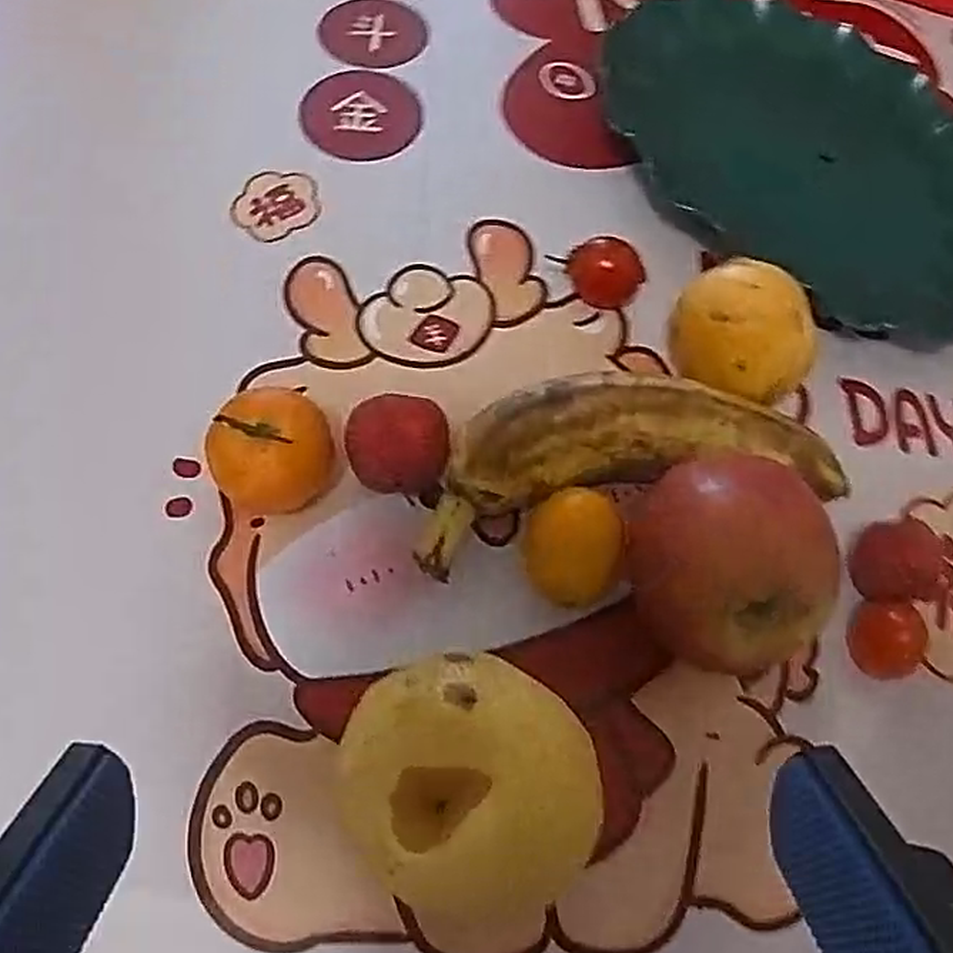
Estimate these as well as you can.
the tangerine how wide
It measures about 4.1 cm.

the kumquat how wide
It measures about 3.3 cm.

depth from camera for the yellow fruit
The depth is 28.2 cm.

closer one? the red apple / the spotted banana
It's the red apple.

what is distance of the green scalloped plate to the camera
Close to 38.2 cm.

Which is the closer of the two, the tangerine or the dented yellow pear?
It's the dented yellow pear.

